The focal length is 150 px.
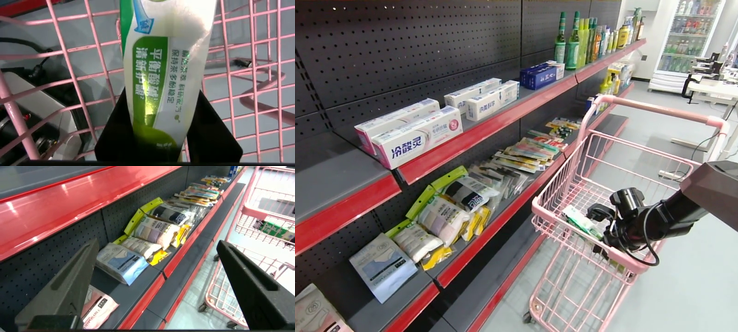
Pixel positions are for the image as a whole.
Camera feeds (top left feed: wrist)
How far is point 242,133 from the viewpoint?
785 millimetres

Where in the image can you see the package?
(168,68)

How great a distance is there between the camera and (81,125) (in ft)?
1.814

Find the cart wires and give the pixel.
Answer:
(77, 87)

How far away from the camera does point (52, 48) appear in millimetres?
699

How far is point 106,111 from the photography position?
71.4 centimetres

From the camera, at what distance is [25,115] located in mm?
525

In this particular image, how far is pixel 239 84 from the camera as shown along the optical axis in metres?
0.719
